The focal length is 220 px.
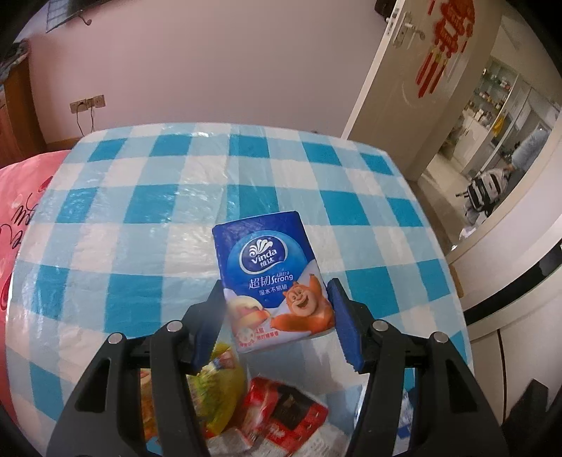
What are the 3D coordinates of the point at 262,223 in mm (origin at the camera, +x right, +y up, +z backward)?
(-9, 3, -125)

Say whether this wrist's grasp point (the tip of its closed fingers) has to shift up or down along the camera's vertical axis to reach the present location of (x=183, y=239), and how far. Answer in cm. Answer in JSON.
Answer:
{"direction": "up", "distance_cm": 2.6}

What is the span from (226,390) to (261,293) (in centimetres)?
7.2

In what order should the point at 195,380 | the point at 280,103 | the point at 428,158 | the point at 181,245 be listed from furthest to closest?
the point at 428,158, the point at 280,103, the point at 181,245, the point at 195,380

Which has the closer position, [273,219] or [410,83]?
[273,219]

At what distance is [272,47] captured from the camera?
2.724 feet

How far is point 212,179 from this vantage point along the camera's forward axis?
24.3cm

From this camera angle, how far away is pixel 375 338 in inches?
2.73

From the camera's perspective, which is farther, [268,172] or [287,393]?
[268,172]

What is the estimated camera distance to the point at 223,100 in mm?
1091

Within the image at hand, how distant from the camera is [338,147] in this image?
35.3cm

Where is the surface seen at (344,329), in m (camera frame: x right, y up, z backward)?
(0.030, -0.045, -0.087)

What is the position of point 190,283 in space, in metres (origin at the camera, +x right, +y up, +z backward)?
(-0.075, -0.046, -0.170)

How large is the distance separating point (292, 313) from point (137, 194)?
21.5cm

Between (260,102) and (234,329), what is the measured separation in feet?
4.301

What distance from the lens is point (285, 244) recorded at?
11.9 centimetres

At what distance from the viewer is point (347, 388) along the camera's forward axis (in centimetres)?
14.2

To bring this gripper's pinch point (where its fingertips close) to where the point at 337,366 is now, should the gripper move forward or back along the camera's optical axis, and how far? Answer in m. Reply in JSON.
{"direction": "forward", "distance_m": 0.023}

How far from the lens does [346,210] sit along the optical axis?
26.1cm

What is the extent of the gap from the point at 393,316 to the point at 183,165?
0.301 m

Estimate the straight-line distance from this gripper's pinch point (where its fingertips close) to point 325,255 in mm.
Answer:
99

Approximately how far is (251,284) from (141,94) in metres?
1.408

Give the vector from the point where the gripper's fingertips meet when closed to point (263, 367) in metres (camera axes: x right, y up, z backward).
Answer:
(-0.011, -0.073, -0.013)

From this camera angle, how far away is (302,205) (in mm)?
249

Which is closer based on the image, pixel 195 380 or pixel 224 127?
pixel 195 380

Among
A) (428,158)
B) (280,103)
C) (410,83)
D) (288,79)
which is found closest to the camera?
(410,83)

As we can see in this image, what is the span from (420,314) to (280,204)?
0.694 feet
